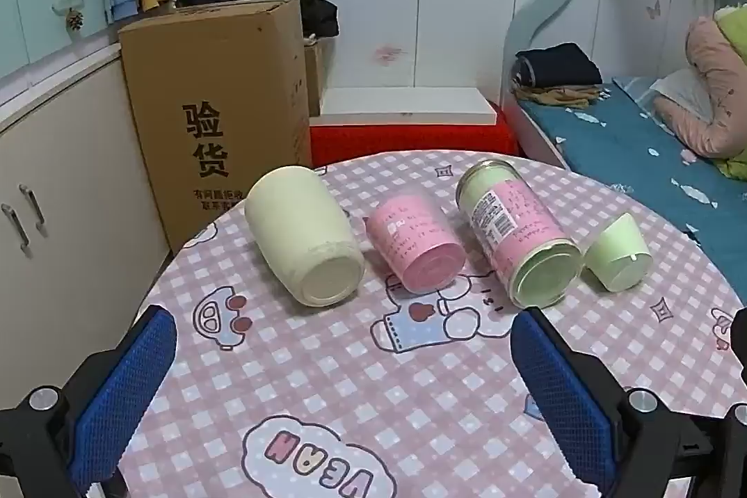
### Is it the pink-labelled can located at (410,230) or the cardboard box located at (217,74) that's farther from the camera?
cardboard box

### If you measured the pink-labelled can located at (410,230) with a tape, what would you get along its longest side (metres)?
0.088

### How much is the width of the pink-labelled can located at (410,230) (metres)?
0.059

